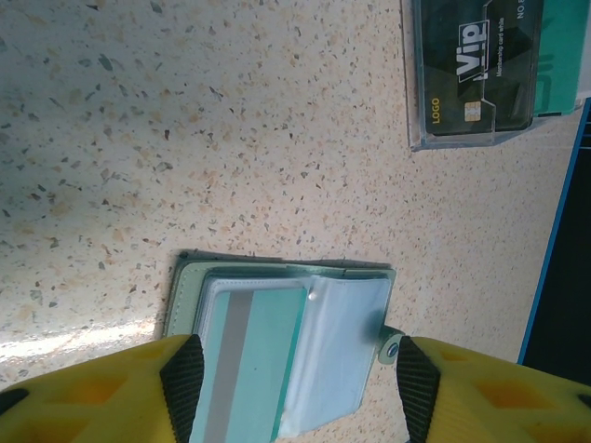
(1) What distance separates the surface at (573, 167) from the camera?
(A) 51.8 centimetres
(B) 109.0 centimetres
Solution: (A) 51.8 centimetres
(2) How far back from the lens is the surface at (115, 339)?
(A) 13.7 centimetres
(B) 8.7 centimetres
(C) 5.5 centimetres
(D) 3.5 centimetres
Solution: (A) 13.7 centimetres
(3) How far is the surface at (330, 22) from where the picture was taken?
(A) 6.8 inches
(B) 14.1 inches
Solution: (A) 6.8 inches
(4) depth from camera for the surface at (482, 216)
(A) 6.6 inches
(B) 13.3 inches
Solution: (B) 13.3 inches
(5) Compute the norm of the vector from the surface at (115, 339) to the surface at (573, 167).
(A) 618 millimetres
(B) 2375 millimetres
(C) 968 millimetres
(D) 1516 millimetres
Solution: (A) 618 millimetres
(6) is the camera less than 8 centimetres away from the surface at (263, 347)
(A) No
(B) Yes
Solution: (A) No
